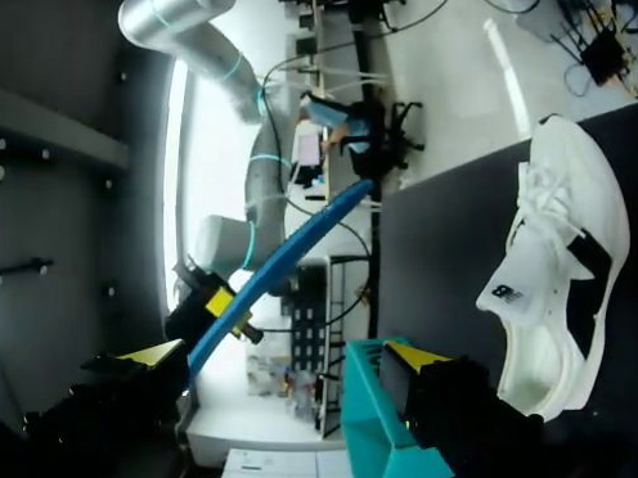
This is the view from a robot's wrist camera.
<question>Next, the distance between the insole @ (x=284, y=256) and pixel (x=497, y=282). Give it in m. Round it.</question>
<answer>0.16 meters.</answer>
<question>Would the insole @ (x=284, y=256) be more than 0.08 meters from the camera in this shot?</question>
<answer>Yep.</answer>
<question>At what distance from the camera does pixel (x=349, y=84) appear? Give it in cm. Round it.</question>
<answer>278 centimeters.</answer>
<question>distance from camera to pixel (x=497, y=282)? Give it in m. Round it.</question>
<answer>0.17 meters.</answer>
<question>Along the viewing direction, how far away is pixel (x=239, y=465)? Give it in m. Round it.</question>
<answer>2.30 meters.</answer>
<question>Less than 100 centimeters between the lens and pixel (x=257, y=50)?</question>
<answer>Nope.</answer>
